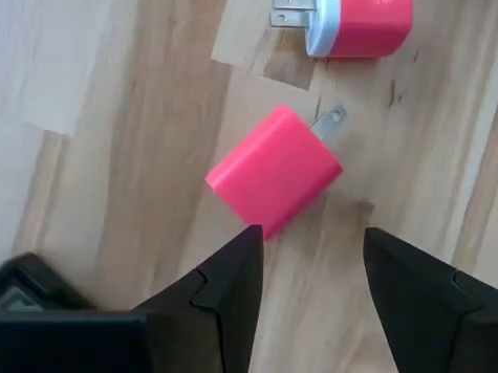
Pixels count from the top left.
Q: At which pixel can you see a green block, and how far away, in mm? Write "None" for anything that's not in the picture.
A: None
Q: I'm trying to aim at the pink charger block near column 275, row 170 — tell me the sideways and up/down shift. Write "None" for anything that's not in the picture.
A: Left: 13mm; up: 19mm.
